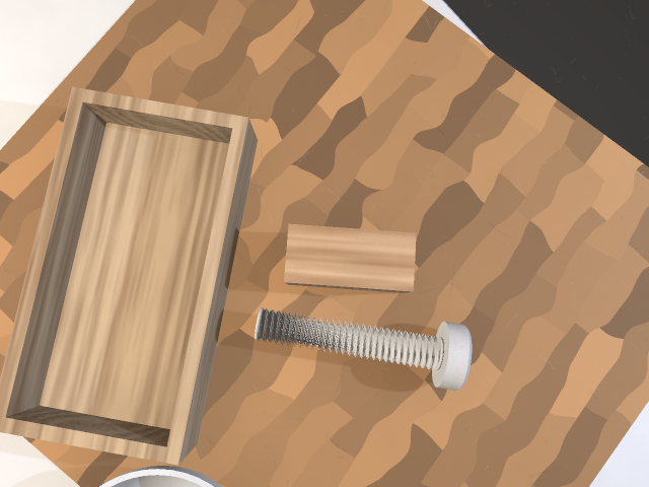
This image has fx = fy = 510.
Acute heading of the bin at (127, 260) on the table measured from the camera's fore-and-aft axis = 7°
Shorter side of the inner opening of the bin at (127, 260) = 3 inches
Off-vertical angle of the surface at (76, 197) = 0°
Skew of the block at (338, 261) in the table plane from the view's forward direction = 89°
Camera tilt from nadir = 7°
